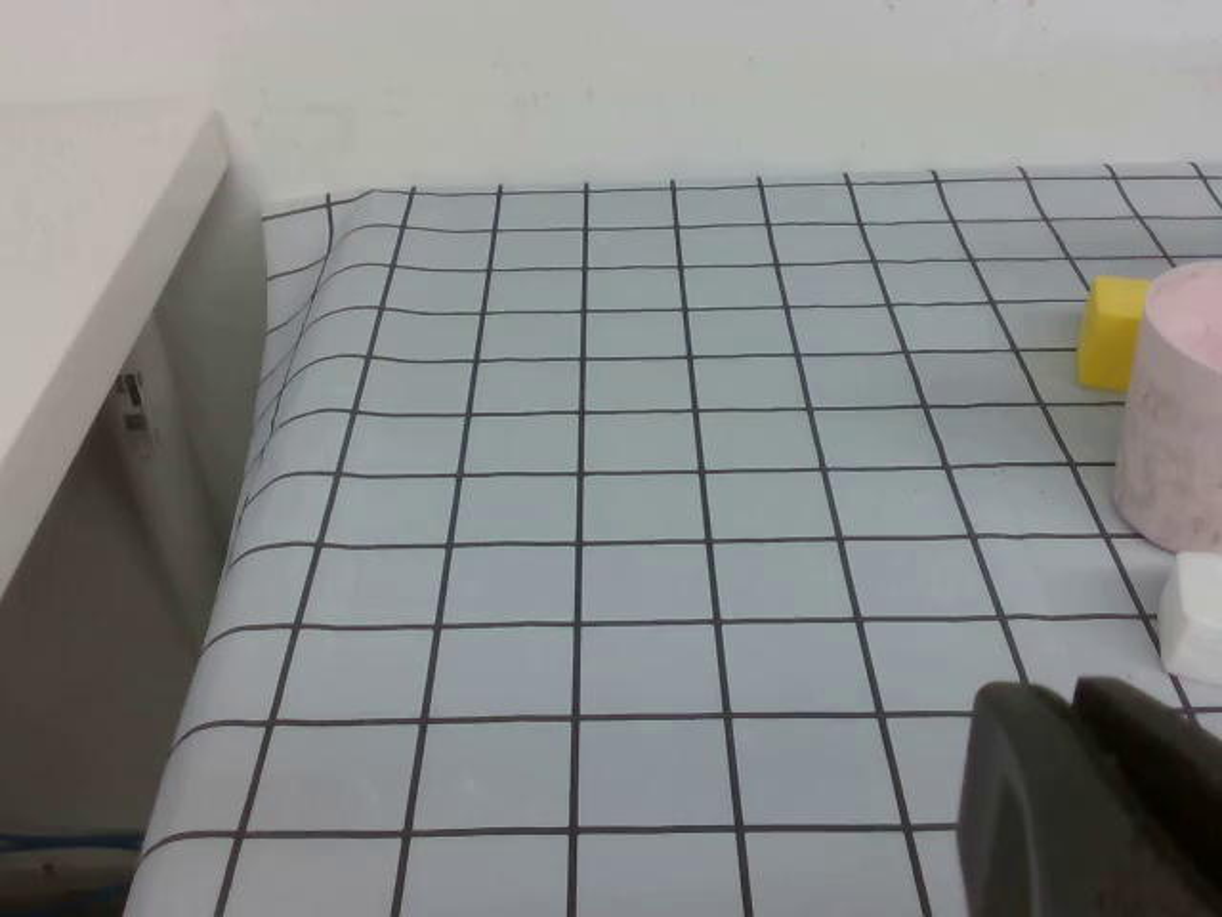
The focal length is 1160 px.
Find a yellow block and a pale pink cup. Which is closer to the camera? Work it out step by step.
Yellow block: pixel (1117, 297), depth: about 53.0 cm
Pale pink cup: pixel (1169, 463), depth: about 42.7 cm
Depths: 42.7 < 53.0
Answer: pale pink cup
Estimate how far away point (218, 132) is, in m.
0.696
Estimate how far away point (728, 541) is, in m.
0.464
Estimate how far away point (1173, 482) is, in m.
0.430
